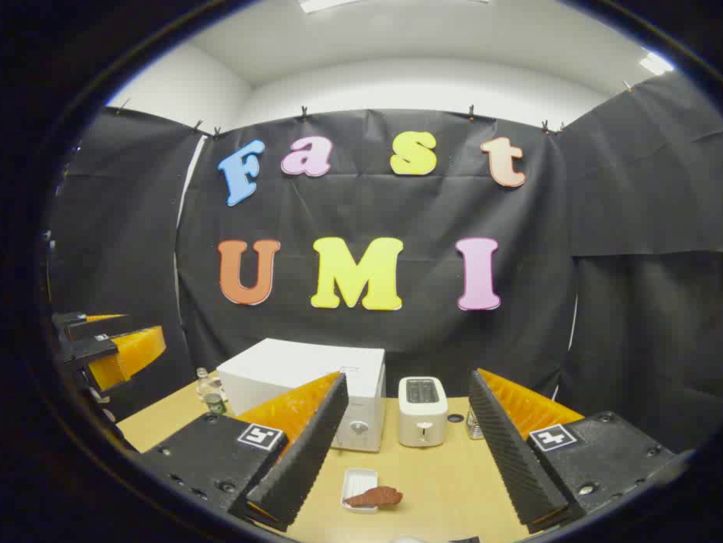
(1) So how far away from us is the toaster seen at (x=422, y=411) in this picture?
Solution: 19 in
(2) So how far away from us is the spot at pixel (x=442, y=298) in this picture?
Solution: 34 in
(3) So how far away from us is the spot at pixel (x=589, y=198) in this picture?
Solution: 23 in
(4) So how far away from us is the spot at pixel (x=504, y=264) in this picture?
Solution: 32 in
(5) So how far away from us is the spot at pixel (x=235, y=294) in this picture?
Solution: 40 in
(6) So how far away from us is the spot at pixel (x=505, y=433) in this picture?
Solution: 3 in
